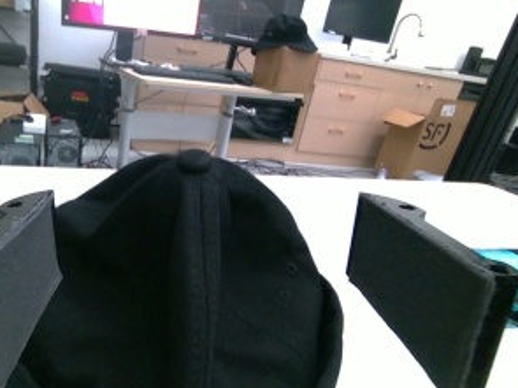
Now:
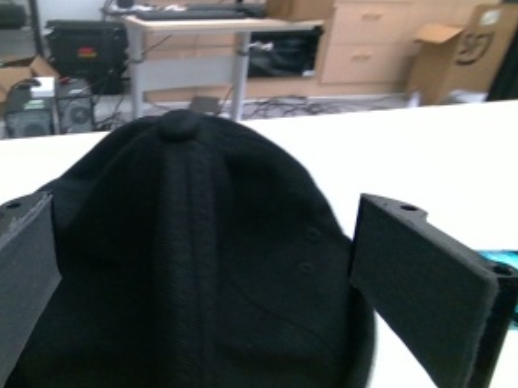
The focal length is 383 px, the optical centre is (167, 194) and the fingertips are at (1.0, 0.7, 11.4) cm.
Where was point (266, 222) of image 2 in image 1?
[254, 251]
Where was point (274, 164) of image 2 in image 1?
[266, 202]
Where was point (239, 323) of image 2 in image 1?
[229, 333]
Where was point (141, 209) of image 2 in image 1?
[157, 226]
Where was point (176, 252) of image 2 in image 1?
[190, 261]
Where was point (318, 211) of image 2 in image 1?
[297, 249]
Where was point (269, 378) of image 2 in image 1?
[252, 378]
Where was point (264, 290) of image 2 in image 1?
[249, 309]
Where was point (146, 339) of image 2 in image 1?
[152, 336]
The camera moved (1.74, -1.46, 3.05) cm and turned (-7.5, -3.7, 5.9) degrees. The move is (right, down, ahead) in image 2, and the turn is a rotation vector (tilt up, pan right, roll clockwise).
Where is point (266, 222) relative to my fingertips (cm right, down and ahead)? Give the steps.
Same point in image 1: (254, 251)
Lens distortion: small
Without the rotation = (254, 251) rotated by (7.5, 3.7, -5.9) degrees = (282, 191)
Disparity in y = 191 - 222 = -31 px
Pixels from centre = 191 - 194 = -3 px
Depth = (focal length * move down - pixels from centre * move ahead) / disparity = (383 * (-1.46) - (-3) * 3.05) / (-31) = (-559.18 - (-9.15)) / (-31) = -550.03 / (-31) = 17.7 cm
Right of the camera = (x - centre x) * depth / focal length = (266 - 167) * 17.7 / 383 = 4.6 cm
Down from the camera = (y - centre y) * depth / focal length = (222 - 194) * 17.7 / 383 = 1.3 cm
From the fingertips = (right, down, depth) - fingertips = (4.6, 1.3, 17.7) - (1.0, 0.7, 11.4) = (3.6, 0.6, 6.3) cm
Between the fingers? no
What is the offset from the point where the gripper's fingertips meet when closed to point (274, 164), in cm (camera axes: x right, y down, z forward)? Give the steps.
Same point in image 1: (266, 202)
Lens distortion: small
Without the rotation = (266, 202) rotated by (7.5, 3.7, -5.9) degrees = (291, 140)
Disparity in y = 140 - 164 = -24 px
Pixels from centre = 140 - 194 = -54 px
Depth = (focal length * move down - pixels from centre * move ahead) / disparity = (383 * (-1.46) - (-54) * 3.05) / (-24) = (-559.18 - (-164.7)) / (-24) = -394.48 / (-24) = 16.4 cm
Right of the camera = (x - centre x) * depth / focal length = (274 - 167) * 16.4 / 383 = 4.6 cm
Down from the camera = (y - centre y) * depth / focal length = (164 - 194) * 16.4 / 383 = -1.3 cm
From the fingertips = (right, down, depth) - fingertips = (4.6, -1.3, 16.4) - (1.0, 0.7, 11.4) = (3.6, -2.0, 5.0) cm
Between the fingers? no
